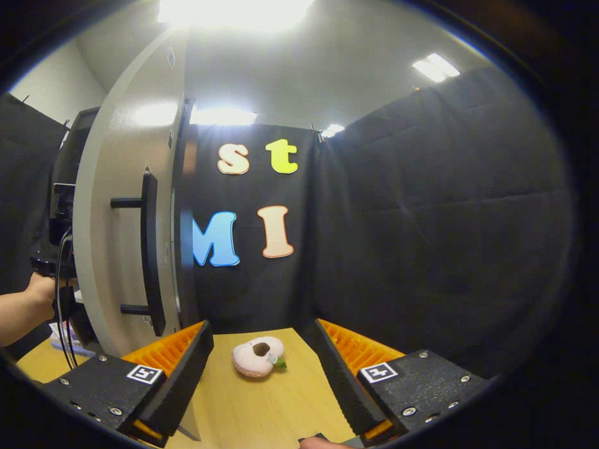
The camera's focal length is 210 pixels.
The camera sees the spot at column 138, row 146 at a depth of 15.8 cm.
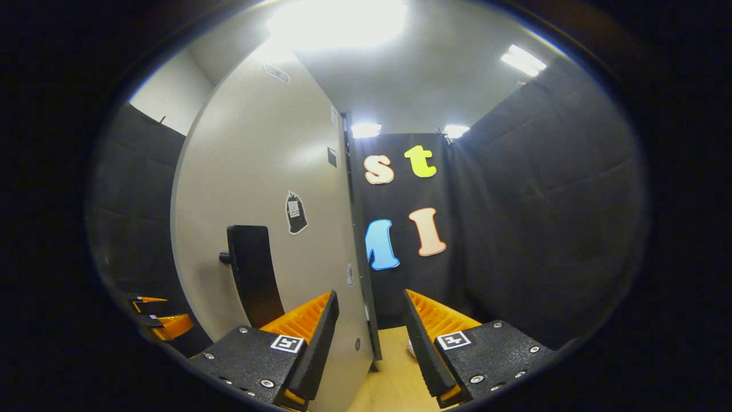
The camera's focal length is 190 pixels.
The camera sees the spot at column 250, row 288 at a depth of 9.0 cm.
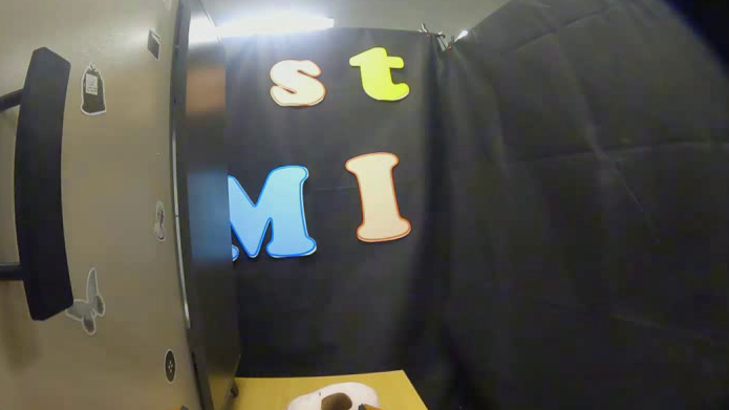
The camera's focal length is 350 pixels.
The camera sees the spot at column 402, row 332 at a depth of 87.6 cm.
